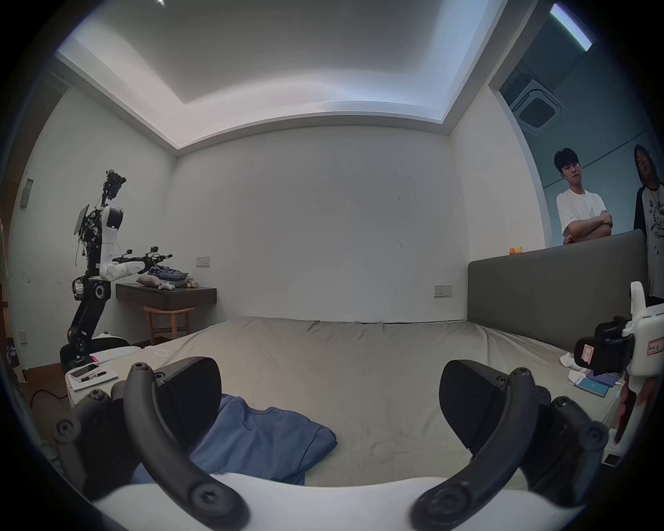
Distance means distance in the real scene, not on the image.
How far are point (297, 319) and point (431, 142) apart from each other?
2.102 metres

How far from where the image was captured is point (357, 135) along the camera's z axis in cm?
160.2

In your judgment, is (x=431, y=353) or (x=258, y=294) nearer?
(x=431, y=353)

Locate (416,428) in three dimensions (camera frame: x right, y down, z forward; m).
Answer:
(0.197, 0.379, 0.328)

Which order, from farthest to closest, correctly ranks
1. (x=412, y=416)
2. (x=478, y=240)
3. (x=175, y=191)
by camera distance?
1. (x=175, y=191)
2. (x=478, y=240)
3. (x=412, y=416)

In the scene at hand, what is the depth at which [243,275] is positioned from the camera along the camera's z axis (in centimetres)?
158.1

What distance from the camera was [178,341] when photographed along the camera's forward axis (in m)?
0.763

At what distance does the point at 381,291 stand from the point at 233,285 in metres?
1.247

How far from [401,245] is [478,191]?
0.833 meters

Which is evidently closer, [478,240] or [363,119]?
[478,240]

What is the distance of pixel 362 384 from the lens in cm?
56.8

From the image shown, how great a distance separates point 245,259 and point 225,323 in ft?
1.920

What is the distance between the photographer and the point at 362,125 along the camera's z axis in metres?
1.610

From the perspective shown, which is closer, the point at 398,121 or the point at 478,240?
the point at 478,240

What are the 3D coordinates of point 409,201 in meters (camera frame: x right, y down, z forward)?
(0.658, -0.554, 1.524)

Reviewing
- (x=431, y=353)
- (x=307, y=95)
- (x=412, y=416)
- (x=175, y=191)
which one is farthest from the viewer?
(x=175, y=191)

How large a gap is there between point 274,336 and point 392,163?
1.670m

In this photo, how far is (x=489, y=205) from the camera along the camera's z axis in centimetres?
113.1

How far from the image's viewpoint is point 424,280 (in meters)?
1.473

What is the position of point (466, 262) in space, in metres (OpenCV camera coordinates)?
(1.162, -0.036, 1.451)

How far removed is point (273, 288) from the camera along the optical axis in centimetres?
155.3

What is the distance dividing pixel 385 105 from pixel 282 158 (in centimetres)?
116.7

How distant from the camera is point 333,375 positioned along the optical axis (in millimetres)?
636
